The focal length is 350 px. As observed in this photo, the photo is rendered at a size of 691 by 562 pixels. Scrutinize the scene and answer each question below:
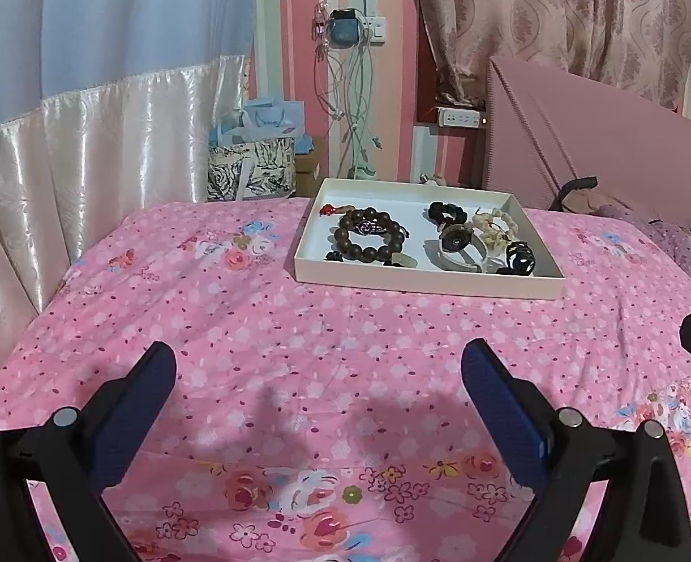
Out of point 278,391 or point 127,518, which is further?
point 278,391

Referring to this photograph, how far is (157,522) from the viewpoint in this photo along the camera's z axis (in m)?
0.175

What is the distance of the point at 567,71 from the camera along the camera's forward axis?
914 mm

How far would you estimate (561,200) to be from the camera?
1.034 m

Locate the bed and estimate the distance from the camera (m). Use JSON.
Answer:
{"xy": [316, 349], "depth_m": 0.326}

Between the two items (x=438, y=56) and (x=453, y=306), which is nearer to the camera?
(x=453, y=306)

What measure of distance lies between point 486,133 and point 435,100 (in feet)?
0.670

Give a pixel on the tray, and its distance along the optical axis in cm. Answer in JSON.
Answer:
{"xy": [429, 279], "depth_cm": 38.2}

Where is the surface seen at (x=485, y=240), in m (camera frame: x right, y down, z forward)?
(0.198, -0.053, 0.465)

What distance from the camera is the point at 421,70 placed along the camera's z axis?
3.178 ft

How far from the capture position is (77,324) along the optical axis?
1.008 feet

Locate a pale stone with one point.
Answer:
[402,259]

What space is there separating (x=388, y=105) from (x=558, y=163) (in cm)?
63.4

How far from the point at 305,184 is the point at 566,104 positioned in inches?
37.31

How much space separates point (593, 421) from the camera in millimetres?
245

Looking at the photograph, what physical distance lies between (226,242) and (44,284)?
26.5cm

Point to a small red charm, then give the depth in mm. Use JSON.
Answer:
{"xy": [328, 209], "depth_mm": 530}

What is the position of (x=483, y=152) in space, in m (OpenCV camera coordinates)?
(0.486, -0.429, 1.086)

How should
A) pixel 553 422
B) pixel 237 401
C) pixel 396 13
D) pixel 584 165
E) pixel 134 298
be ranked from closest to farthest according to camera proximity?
pixel 553 422 → pixel 237 401 → pixel 134 298 → pixel 396 13 → pixel 584 165

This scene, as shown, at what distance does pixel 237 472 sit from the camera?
0.220 meters

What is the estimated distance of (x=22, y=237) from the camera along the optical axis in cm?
28.1
